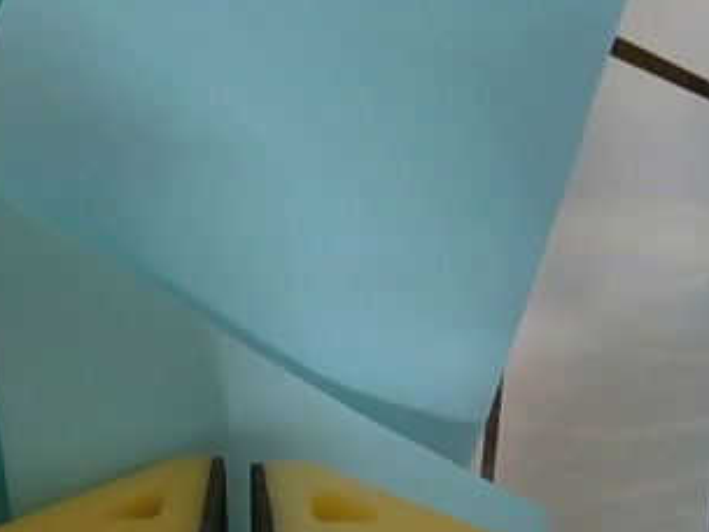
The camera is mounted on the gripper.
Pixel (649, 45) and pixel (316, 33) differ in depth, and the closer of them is pixel (316, 33).
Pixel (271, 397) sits 4.3 inches from the camera.
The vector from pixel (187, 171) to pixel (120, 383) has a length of 0.9 inches.
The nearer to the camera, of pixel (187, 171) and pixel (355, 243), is pixel (187, 171).
